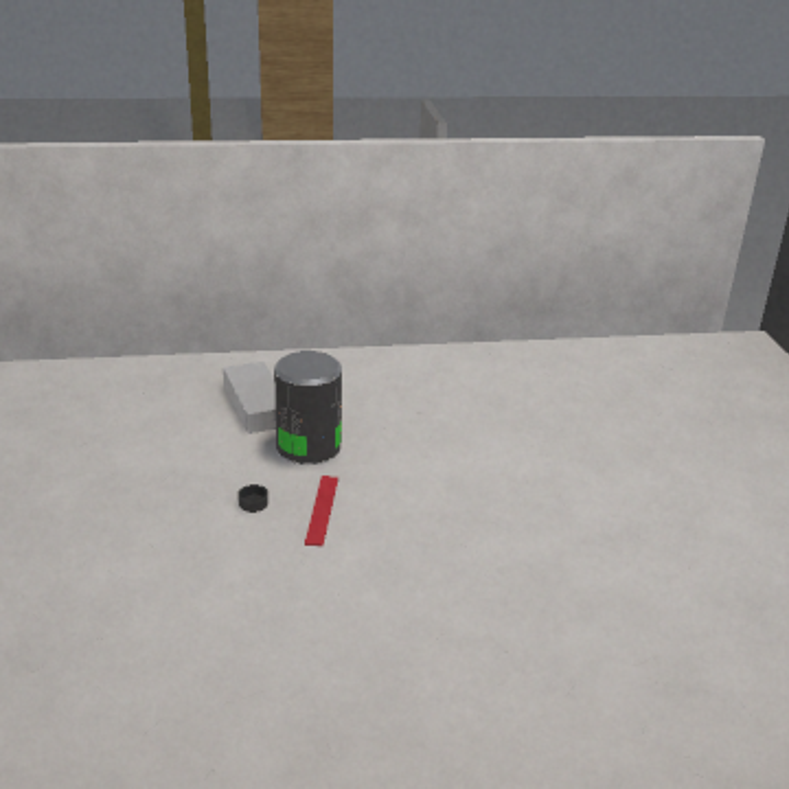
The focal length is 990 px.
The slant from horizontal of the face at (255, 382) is 0°.
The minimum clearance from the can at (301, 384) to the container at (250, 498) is 6.5 cm.
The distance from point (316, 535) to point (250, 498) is 9.4 cm.
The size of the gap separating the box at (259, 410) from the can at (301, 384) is 1.5 cm.
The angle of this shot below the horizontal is 30°.
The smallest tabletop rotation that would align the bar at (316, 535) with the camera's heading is 3°.
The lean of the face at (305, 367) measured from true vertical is 90°.
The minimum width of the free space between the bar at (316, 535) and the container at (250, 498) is 4.8 cm.
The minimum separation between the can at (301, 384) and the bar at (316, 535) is 2.2 cm.
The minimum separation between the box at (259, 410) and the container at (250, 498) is 11.9 cm.
